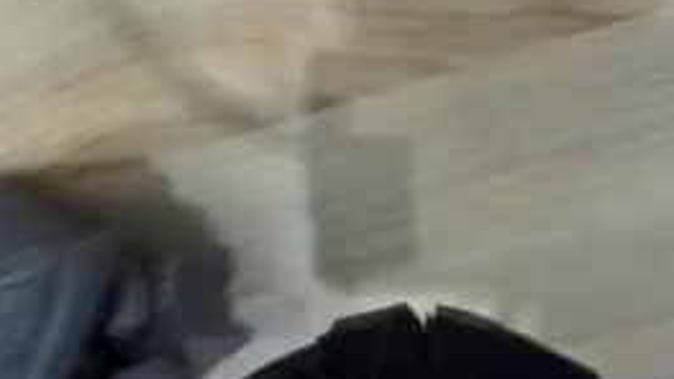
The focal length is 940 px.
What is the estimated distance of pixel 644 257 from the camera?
25.5 centimetres

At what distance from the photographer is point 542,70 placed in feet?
0.78

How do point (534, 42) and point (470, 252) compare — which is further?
point (470, 252)

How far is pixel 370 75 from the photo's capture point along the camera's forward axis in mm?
241

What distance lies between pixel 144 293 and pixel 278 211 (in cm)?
4.1

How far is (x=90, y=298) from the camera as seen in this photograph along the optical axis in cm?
23.4

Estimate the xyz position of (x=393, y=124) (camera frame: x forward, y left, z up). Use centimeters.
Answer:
(24.6, -1.5, 1.7)

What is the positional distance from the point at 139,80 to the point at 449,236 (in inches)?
3.58

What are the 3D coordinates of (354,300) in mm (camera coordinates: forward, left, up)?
(266, -5, -32)

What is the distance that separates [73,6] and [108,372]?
9.1 cm

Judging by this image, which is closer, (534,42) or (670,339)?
(534,42)

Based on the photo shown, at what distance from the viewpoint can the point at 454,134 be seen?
9.67 inches

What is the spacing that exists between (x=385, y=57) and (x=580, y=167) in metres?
0.06

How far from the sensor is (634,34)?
0.23 metres

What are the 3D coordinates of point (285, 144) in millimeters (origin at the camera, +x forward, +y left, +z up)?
(250, 13, 12)

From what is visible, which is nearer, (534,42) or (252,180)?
(534,42)

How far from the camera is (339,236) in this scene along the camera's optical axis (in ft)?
0.85

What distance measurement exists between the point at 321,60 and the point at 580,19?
0.07 meters

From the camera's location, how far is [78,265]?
236 mm

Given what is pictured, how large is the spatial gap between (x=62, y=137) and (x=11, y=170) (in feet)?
0.06

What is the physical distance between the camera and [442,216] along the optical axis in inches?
10.03
